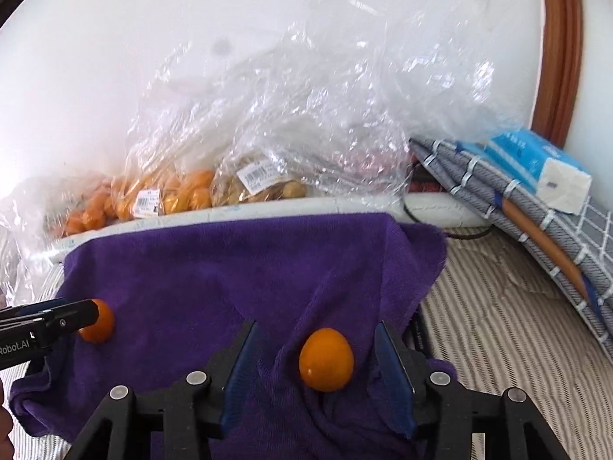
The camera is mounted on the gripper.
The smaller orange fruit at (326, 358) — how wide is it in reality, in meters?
About 0.032m
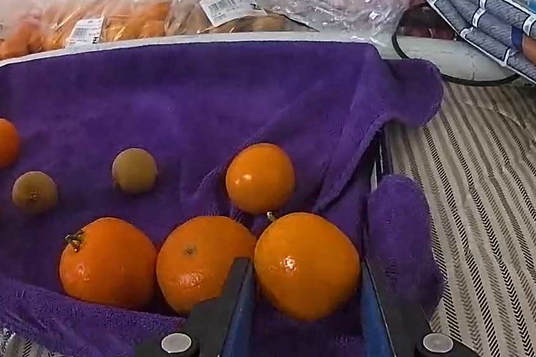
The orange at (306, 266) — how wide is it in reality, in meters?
About 0.029m
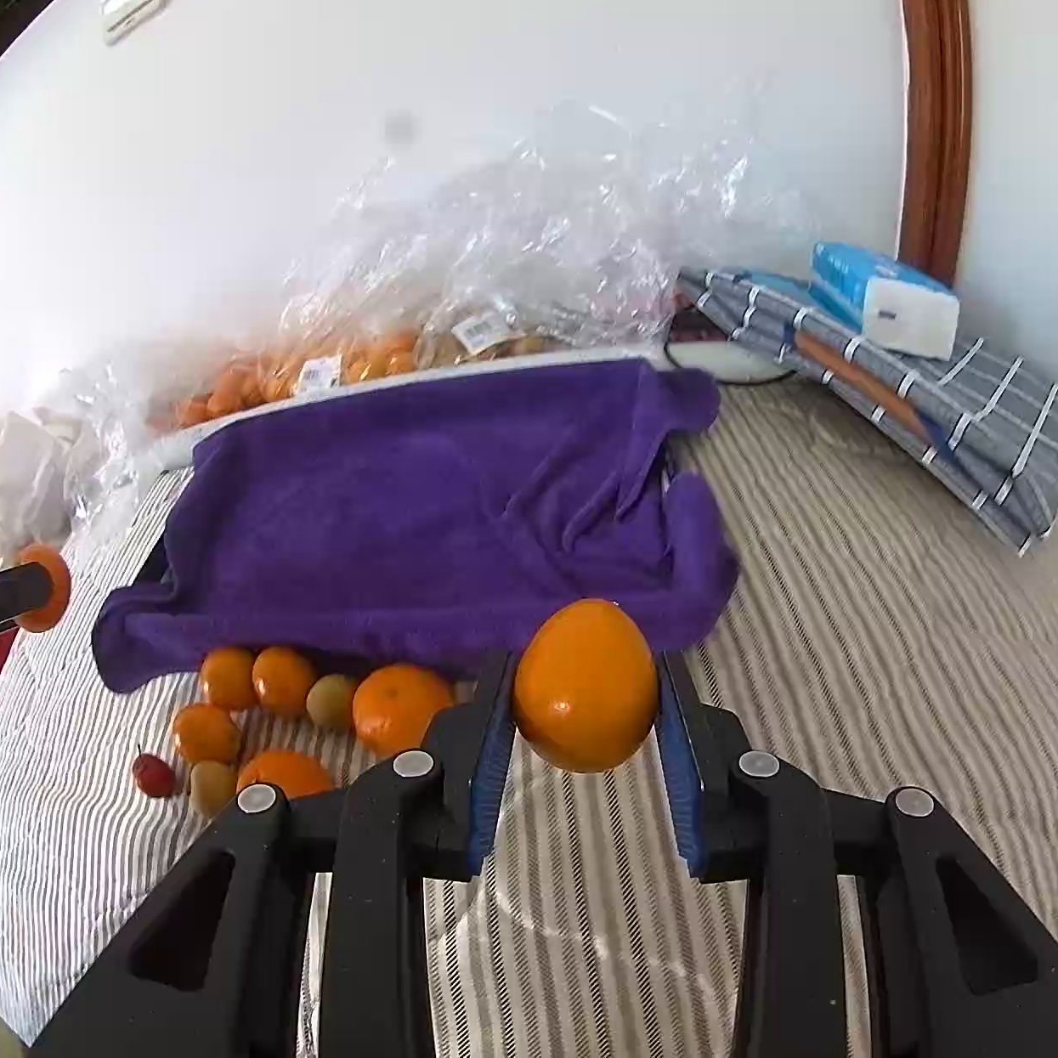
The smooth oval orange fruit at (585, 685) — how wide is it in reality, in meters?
About 0.029m
